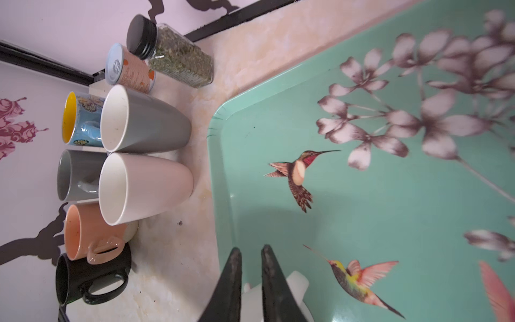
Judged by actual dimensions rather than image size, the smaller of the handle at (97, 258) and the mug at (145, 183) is the handle.
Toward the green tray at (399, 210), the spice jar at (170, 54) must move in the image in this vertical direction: down.
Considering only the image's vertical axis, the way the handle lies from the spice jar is down.
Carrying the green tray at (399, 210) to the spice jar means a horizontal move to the left in the frame.
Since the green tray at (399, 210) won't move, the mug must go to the right in the image to meet it.
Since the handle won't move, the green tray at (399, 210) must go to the left in the image to meet it.
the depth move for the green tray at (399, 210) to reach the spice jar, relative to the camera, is farther
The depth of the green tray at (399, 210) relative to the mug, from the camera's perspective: closer.
